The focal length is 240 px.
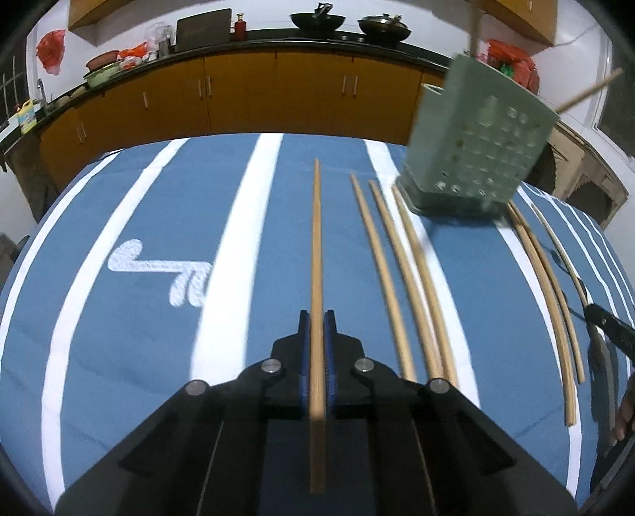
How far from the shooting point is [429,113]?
153mm

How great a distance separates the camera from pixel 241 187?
20.6 centimetres

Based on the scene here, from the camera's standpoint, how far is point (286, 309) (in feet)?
0.45

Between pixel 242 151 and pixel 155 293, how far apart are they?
0.614 feet

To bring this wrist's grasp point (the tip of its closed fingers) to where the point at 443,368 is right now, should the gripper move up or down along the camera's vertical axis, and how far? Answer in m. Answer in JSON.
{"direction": "down", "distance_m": 0.029}

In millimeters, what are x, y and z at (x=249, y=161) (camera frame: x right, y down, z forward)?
(-70, -102, 234)

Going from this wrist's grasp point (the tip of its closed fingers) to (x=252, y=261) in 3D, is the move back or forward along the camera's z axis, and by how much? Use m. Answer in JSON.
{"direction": "forward", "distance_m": 0.025}

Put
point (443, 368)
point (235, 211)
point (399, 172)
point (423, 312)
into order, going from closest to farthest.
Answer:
point (443, 368)
point (423, 312)
point (235, 211)
point (399, 172)

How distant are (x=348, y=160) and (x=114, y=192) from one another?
10.60 inches

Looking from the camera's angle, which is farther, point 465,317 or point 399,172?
point 399,172

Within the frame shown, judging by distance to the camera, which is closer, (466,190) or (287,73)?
(466,190)

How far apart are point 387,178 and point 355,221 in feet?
0.27

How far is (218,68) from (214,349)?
1365 mm

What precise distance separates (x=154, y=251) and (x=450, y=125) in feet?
0.77

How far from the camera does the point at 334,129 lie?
48.50 inches

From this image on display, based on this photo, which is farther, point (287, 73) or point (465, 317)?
point (287, 73)

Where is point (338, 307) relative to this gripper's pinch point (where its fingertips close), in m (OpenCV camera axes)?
(0.013, -0.007, 0.010)

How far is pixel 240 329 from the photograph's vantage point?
0.413 ft

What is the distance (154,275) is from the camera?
14.0 centimetres

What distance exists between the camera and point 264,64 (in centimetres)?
91.2

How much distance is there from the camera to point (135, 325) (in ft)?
0.38

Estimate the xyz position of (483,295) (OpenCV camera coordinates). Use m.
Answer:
(0.127, 0.028, 0.153)

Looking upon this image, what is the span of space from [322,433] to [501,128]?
229 millimetres

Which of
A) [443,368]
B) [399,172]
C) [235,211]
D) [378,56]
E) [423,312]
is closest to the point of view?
[443,368]

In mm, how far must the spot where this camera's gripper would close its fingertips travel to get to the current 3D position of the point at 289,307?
18

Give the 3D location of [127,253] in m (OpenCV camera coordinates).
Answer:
(-0.149, -0.005, 0.149)

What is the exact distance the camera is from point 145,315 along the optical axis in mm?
122
